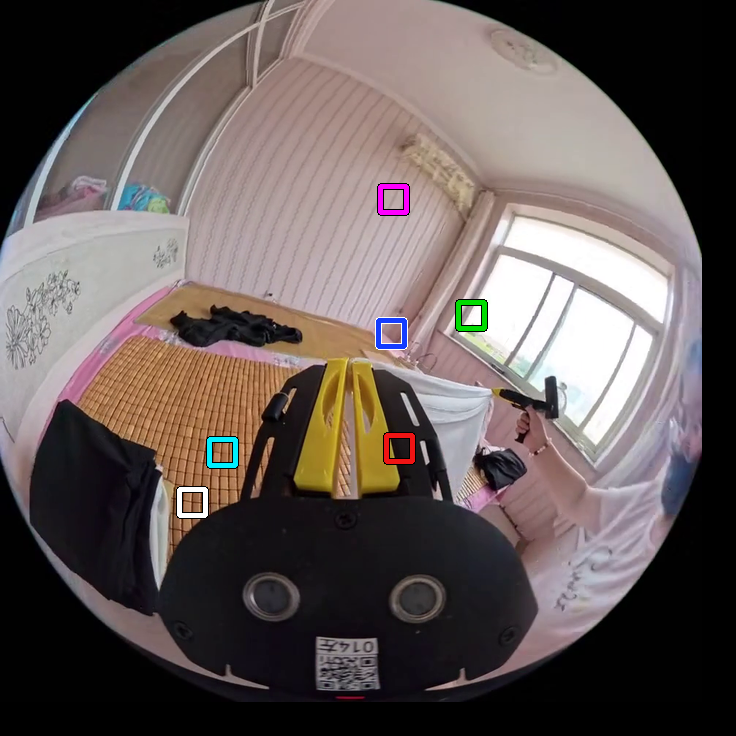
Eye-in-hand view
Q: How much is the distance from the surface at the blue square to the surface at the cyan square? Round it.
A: 230 cm
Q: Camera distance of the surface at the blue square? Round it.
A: 254 cm
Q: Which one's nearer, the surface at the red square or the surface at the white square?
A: the surface at the red square
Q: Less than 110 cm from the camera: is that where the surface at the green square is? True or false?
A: false
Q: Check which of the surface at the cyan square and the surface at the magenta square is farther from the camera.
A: the surface at the magenta square
